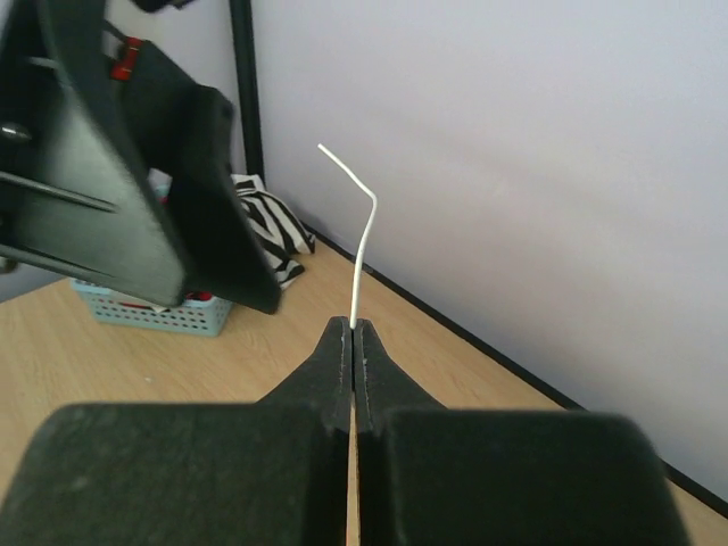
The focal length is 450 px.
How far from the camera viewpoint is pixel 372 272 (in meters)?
0.849

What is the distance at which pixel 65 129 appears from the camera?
142mm

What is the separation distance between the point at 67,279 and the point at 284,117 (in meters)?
0.482

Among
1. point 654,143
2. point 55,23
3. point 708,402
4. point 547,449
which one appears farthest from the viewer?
point 708,402

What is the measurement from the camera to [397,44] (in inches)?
23.64

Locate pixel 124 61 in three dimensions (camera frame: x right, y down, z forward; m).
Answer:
(-0.103, -0.091, 0.188)

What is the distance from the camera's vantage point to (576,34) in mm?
443

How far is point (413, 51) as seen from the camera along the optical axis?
1.926 feet

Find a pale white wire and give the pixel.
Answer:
(360, 256)

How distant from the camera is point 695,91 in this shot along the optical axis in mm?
395

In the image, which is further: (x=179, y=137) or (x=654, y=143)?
(x=654, y=143)

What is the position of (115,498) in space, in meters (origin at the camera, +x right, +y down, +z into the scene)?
(-0.017, 0.015, 0.029)

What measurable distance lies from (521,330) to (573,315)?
0.092 m

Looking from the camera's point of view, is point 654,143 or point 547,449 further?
point 654,143

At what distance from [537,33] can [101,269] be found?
0.494 meters

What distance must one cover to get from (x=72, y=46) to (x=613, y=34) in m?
0.460

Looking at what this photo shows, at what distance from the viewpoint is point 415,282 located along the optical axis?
79.0 centimetres

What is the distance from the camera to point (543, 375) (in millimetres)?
667
